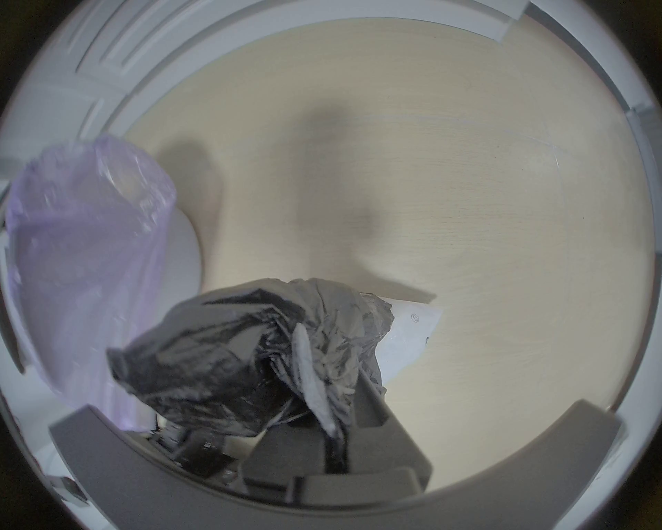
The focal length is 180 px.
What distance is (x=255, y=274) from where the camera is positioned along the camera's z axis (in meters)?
0.218

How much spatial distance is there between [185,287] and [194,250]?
0.056 meters

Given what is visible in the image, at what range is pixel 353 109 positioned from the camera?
17.2 cm

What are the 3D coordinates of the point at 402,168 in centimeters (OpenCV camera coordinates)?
(7.9, -10.6, 17.4)

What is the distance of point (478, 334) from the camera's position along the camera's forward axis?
18.1 cm

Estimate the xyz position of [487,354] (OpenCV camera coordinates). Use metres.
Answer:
(0.214, 0.123, 0.181)

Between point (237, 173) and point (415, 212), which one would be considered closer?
point (415, 212)

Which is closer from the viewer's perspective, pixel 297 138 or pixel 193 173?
pixel 297 138

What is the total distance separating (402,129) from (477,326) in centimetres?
25.5

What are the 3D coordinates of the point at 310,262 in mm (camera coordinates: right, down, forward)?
(-24, -4, 203)

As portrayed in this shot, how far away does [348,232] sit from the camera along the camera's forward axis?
19.3 cm

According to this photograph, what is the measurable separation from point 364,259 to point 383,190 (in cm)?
7.8

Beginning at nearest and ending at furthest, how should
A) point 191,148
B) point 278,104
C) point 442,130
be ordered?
point 442,130
point 278,104
point 191,148

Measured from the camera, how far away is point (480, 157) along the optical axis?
155 millimetres

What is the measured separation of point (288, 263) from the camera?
207mm

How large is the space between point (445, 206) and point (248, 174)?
0.794 ft

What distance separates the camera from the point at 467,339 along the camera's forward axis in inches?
7.22

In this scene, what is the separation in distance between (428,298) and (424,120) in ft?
0.690

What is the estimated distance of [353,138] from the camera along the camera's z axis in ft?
0.583

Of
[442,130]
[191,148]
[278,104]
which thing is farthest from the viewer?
[191,148]

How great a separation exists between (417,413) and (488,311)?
180 mm

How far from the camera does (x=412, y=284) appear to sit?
0.188 m
